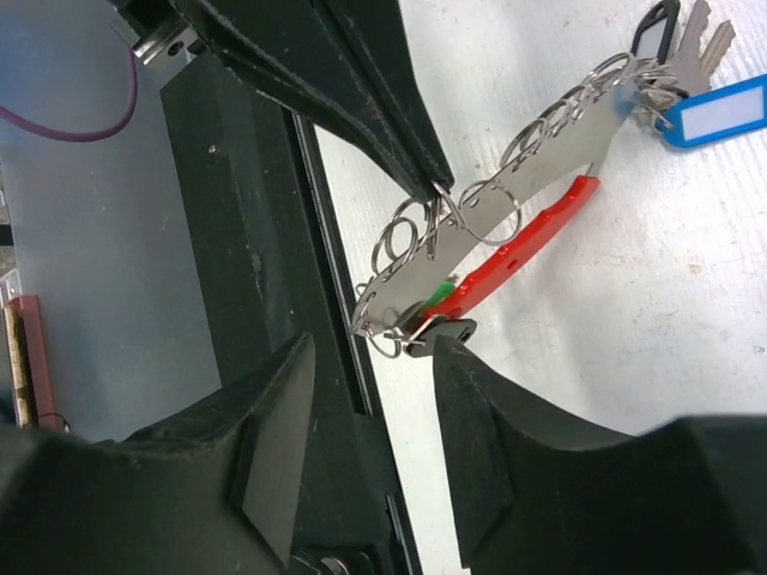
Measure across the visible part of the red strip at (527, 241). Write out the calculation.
True size ≈ 9.9 cm
Endpoints: (443, 315), (597, 180)
Size in pixels = √((597 − 443)² + (315 − 180)²) = 205 px
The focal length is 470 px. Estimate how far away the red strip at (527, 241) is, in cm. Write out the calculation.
Distance = focal length × true size / size in pixels = 470 × 9.9 / 205 = 22.7 cm
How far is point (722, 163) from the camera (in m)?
0.211
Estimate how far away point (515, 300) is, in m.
0.265
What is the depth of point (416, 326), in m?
0.199
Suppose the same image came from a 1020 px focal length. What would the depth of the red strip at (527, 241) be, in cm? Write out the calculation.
Distance = focal length × true size / size in pixels = 1020 × 9.9 / 205 = 49.3 cm
